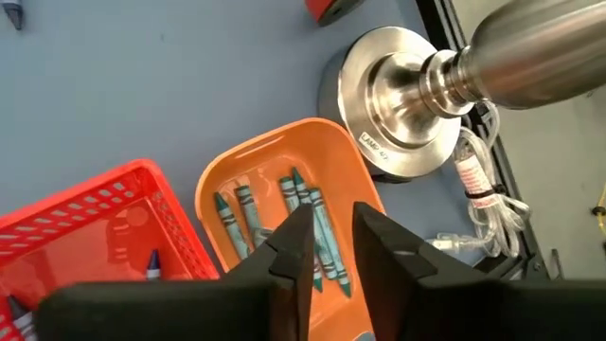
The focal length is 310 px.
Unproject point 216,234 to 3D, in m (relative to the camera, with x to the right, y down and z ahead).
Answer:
(-0.057, 0.043, 0.208)

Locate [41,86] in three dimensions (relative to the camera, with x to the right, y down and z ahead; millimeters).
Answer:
(-156, -50, 183)

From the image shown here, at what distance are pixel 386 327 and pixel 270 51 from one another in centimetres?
21.9

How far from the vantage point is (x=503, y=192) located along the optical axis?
0.285 m

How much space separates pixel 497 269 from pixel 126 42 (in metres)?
0.373

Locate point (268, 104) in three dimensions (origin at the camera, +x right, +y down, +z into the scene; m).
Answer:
(-0.025, -0.051, 0.240)

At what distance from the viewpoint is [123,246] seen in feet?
0.629

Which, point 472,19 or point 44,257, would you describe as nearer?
point 44,257

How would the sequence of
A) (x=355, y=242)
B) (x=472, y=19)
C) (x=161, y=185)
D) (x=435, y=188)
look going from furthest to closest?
(x=472, y=19), (x=435, y=188), (x=161, y=185), (x=355, y=242)

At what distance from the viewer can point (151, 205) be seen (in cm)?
20.0

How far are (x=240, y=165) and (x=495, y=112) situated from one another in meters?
0.247

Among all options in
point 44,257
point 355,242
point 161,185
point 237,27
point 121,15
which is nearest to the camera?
point 355,242

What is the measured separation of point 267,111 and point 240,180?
0.058 metres

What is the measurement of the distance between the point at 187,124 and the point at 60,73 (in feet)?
0.257

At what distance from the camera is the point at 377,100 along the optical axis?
0.230 meters

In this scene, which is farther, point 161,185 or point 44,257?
point 44,257

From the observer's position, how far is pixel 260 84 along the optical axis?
23.8cm

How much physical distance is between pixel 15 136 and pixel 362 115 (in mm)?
218

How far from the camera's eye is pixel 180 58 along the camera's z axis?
0.216 meters

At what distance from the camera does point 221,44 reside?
9.00 inches

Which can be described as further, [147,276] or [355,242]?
[147,276]

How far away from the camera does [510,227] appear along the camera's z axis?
0.292 metres

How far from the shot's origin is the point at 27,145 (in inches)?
7.03
